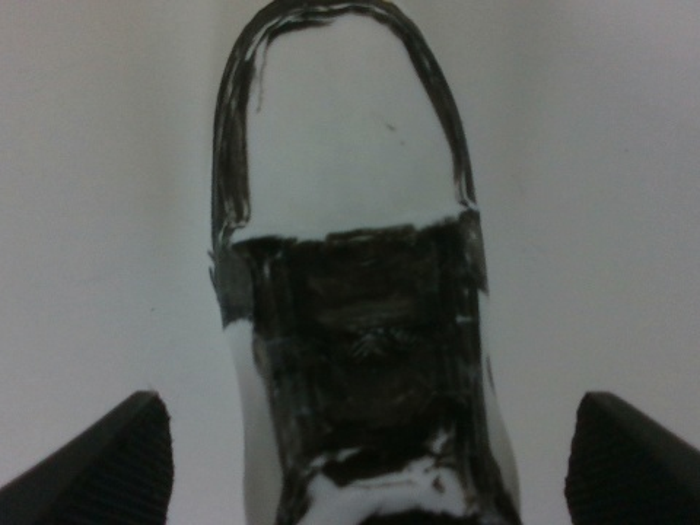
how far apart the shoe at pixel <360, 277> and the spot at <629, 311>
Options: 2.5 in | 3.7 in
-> 3.7 in
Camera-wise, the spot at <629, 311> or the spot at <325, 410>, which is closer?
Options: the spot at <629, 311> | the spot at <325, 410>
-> the spot at <325, 410>
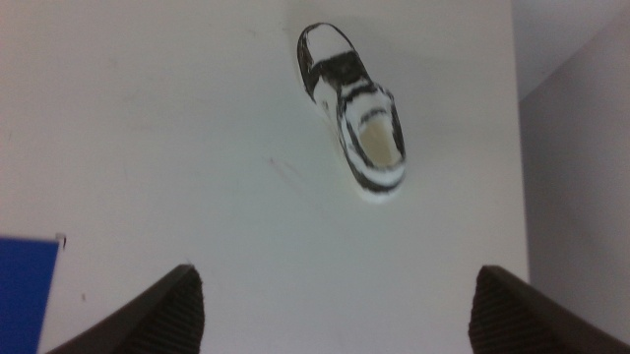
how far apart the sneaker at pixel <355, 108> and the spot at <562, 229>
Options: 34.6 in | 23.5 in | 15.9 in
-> 15.9 in
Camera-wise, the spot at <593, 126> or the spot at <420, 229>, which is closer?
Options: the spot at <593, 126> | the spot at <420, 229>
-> the spot at <420, 229>
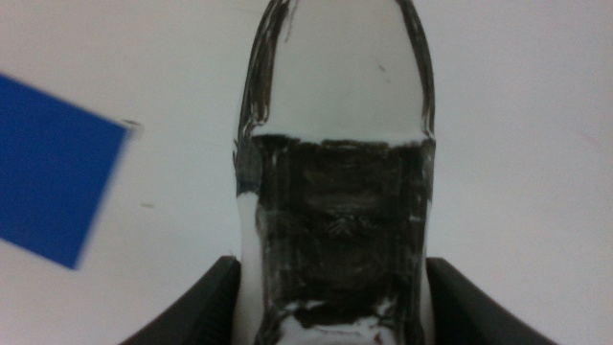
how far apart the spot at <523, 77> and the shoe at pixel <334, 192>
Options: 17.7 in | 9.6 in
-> 9.6 in
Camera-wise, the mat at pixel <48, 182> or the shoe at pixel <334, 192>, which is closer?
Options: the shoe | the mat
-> the shoe
